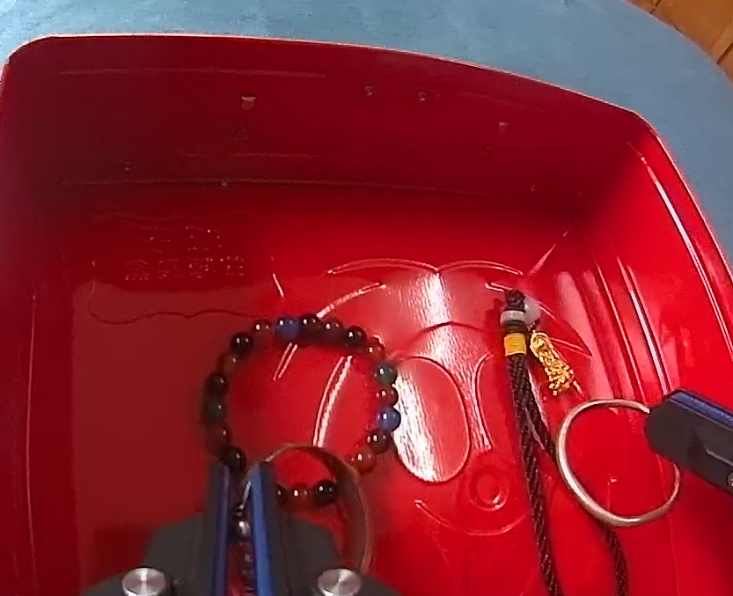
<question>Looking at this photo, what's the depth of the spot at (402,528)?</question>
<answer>It's roughly 161 mm from the lens.</answer>
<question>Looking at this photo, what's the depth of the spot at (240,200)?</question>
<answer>It's roughly 197 mm from the lens.</answer>
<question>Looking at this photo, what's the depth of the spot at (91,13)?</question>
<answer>It's roughly 227 mm from the lens.</answer>
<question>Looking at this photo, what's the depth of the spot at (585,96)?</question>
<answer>It's roughly 200 mm from the lens.</answer>
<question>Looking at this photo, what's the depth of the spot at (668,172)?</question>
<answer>It's roughly 210 mm from the lens.</answer>
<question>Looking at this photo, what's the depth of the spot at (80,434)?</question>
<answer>It's roughly 137 mm from the lens.</answer>
